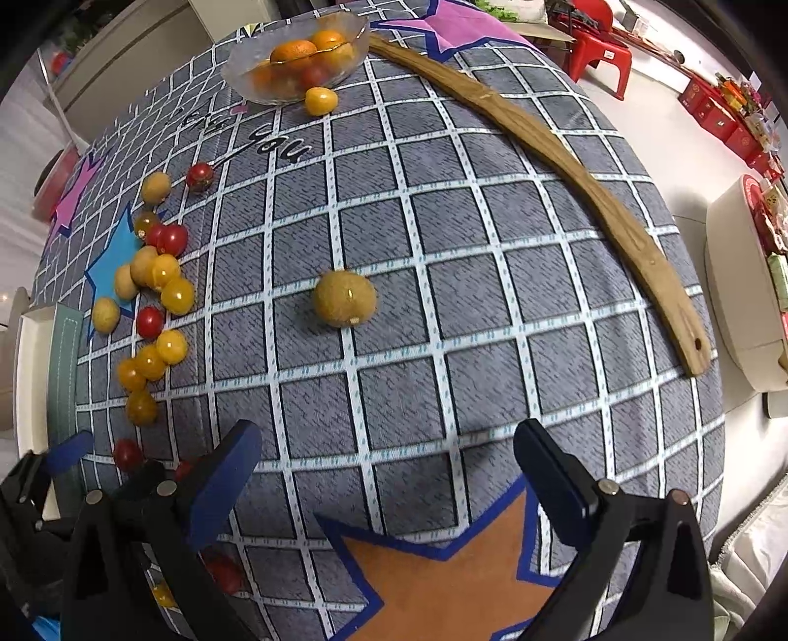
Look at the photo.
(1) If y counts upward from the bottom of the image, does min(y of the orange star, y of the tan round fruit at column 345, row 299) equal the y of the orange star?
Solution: yes
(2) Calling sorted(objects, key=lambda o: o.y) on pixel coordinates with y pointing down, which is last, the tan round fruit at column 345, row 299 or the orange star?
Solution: the orange star
